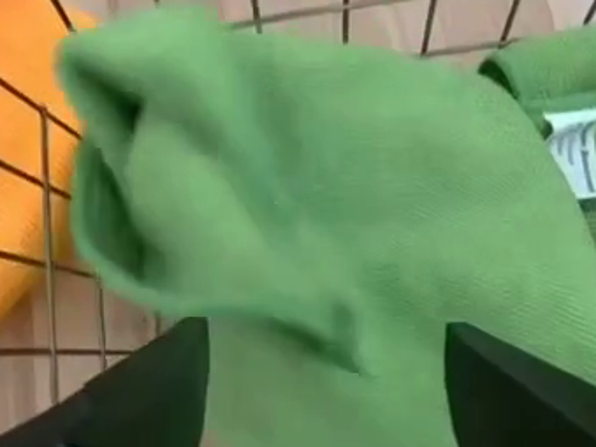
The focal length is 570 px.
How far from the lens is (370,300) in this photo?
0.15 meters

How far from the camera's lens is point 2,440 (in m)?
0.06

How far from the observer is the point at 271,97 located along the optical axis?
16.1cm

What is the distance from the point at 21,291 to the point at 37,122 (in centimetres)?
6.2

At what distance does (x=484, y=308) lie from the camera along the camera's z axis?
0.489 ft

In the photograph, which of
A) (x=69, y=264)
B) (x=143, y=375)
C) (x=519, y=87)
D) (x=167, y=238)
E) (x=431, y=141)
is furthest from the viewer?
(x=69, y=264)

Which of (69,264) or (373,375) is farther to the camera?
(69,264)

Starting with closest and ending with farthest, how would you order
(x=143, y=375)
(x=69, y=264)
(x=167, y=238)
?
(x=143, y=375), (x=167, y=238), (x=69, y=264)

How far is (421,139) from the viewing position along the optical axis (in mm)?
160

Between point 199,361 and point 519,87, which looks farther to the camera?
point 519,87

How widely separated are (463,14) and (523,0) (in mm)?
26

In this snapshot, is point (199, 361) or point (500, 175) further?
point (500, 175)

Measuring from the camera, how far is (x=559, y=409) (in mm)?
71

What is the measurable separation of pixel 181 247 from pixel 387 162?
0.06 metres

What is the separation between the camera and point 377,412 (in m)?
0.14

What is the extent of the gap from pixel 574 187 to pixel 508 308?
6.6 centimetres

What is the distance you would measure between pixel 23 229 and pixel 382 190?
0.12 metres

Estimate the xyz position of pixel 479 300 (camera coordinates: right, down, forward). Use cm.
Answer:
(4.7, 2.0, 14.9)

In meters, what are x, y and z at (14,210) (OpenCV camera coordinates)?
(-0.096, -0.004, 0.189)

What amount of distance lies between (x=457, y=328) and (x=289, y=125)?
0.08 meters

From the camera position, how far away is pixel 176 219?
13.5cm

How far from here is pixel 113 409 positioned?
66 millimetres

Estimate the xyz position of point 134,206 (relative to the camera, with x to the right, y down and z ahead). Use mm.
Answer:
(-40, -4, 137)
